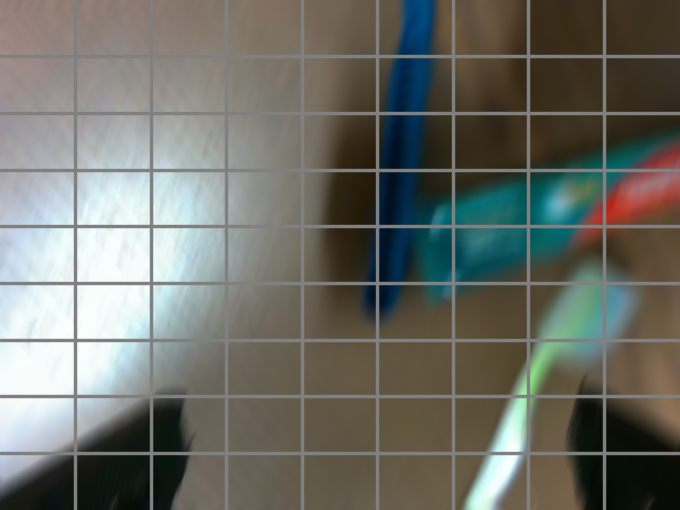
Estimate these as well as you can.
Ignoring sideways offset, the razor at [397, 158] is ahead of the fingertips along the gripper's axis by 7.9 cm.
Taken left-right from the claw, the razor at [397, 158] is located 1.0 cm to the right.
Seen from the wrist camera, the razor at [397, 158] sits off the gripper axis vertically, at 3.4 cm up.
